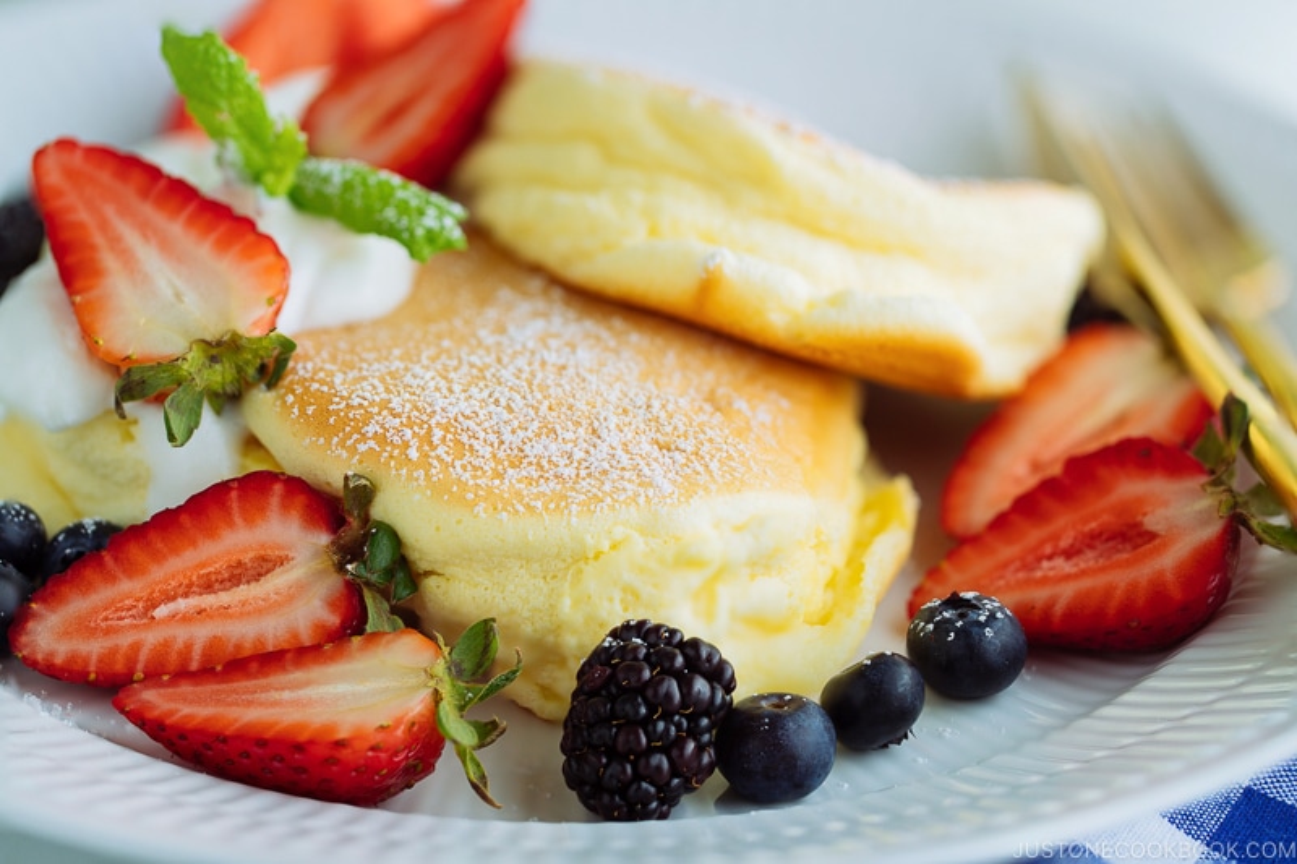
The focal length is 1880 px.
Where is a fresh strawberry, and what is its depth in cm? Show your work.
Position in the image: (328, 715)
Endpoints: (117, 709), (516, 673)
Span in pixels = sqrt((516 - 117)**2 + (709 - 673)**2) = 401 px
True span ~ 4.7 cm
Distance = focal length * true span / span in pixels = 1880 * 4.7 / 401 = 22.0 cm
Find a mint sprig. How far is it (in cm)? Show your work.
Position in the image: (292, 159)
Endpoints: (162, 55), (461, 247)
Span in pixels = sqrt((461 - 162)**2 + (247 - 55)**2) = 355 px
True span ~ 5.3 cm
Distance = focal length * true span / span in pixels = 1880 * 5.3 / 355 = 28.1 cm
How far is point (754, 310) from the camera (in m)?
0.27
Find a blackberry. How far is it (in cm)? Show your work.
Position in the image: (644, 720)
Endpoints: (603, 817), (680, 631)
Span in pixels = sqrt((680 - 603)**2 + (817 - 631)**2) = 201 px
True span ~ 2.4 cm
Distance = focal length * true span / span in pixels = 1880 * 2.4 / 201 = 22.4 cm
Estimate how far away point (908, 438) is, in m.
0.31
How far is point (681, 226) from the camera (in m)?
0.28
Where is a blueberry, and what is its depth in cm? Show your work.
Position in the image: (775, 748)
Endpoints: (717, 759), (834, 736)
Span in pixels = sqrt((834 - 717)**2 + (759 - 736)**2) = 119 px
True span ~ 1.4 cm
Distance = focal length * true span / span in pixels = 1880 * 1.4 / 119 = 22.1 cm
